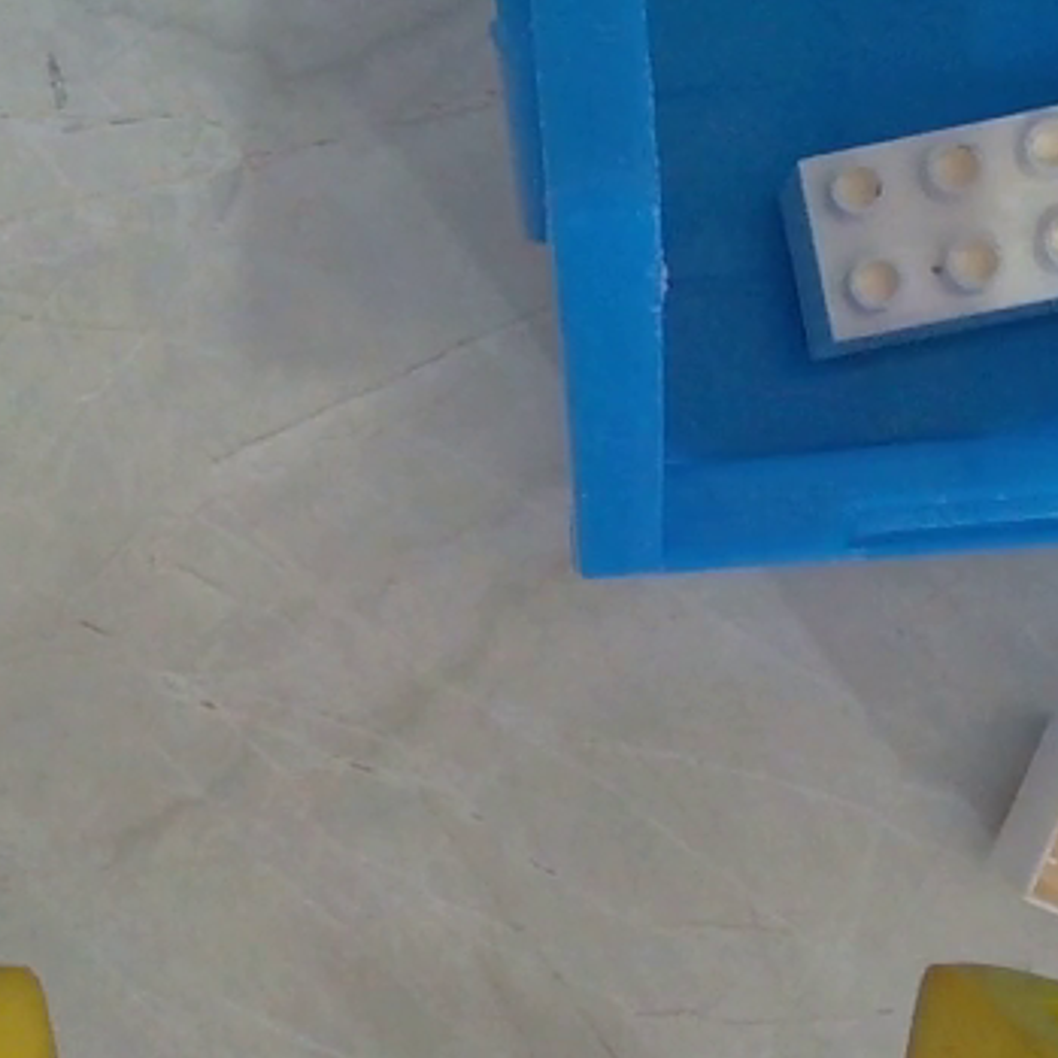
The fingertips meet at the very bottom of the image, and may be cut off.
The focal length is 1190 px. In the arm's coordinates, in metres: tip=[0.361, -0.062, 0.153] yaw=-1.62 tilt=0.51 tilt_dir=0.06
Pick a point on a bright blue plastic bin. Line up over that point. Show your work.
Bright blue plastic bin: pixel (716, 16)
Where the gripper would land: (516, 804)
Error right in the picture ≈ 0.039 m
Error up in the picture ≈ 0.146 m
Picture right, in the arm's axes = (cos(yaw), sin(yaw)) = (cos(-1.62), sin(-1.62)) = (-0.049, -0.999)
Picture up, in the arm's axes = (-sin(yaw), cos(yaw)) = (0.999, -0.049)
Move = error right · picture right + error up · picture up = 0.039 · (-0.049, -0.999) + 0.146 · (0.999, -0.049) = (0.144, -0.046) m
Target = tip + move = (0.361, -0.062) + (0.144, -0.046) = (0.505, -0.108) m
Distance to move = √(0.144² + (-0.046)²) = 0.151 m
Lined up before the move (within 0.02 m)? 0.151 ≥ 0.02, so no
